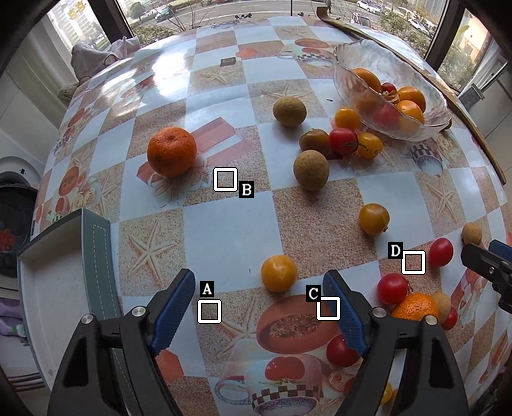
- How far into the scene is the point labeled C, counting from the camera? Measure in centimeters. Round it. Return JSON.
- {"result_cm": 11}
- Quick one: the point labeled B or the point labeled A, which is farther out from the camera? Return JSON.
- {"result": "point labeled B"}
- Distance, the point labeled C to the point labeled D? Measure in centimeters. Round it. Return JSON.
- {"result_cm": 8}
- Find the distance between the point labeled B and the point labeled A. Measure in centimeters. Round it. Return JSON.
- {"result_cm": 9}
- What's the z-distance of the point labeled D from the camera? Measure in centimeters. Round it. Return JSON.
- {"result_cm": 11}
